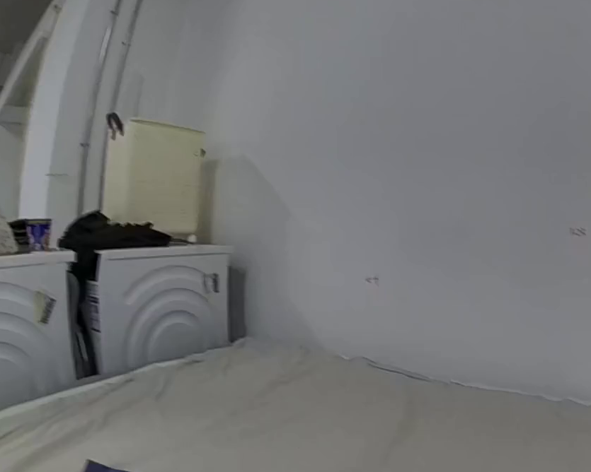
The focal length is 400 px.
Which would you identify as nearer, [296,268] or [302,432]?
[302,432]

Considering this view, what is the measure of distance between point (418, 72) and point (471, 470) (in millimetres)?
1192

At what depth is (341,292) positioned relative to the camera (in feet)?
4.60

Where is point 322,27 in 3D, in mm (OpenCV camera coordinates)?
(58, -855, 1545)

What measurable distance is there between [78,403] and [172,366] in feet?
1.09

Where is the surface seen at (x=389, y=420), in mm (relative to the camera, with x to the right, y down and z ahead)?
(183, 382, 754)

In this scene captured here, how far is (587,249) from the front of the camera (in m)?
0.88

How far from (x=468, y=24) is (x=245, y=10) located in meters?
1.19

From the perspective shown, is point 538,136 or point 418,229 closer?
point 538,136

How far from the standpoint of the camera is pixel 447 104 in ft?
3.86

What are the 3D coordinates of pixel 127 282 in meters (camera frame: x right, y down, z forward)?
(-0.555, 0.129, 1.265)

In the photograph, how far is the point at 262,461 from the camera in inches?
23.98

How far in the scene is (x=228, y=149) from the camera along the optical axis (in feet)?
6.13

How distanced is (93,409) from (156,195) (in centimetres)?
99.5

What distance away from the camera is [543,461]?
52.4 centimetres

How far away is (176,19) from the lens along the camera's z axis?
227.3 cm

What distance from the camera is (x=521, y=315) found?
0.98 m

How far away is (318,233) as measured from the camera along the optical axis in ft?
4.88

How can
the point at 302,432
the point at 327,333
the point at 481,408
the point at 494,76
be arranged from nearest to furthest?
1. the point at 302,432
2. the point at 481,408
3. the point at 494,76
4. the point at 327,333

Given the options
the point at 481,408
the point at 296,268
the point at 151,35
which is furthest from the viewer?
the point at 151,35

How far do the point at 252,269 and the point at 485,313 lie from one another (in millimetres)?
991

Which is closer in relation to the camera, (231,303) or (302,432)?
(302,432)

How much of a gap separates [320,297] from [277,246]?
291mm
